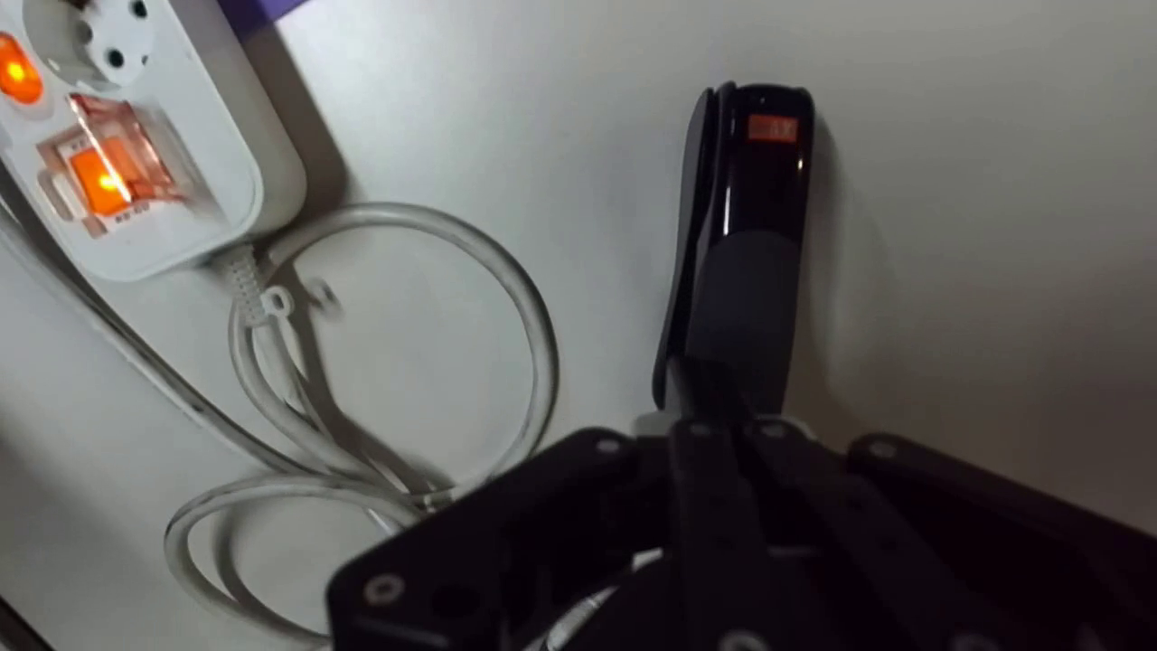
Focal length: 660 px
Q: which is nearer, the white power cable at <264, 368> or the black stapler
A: Going with the black stapler.
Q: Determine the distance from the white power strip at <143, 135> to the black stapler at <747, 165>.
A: Approximately 19.1 cm.
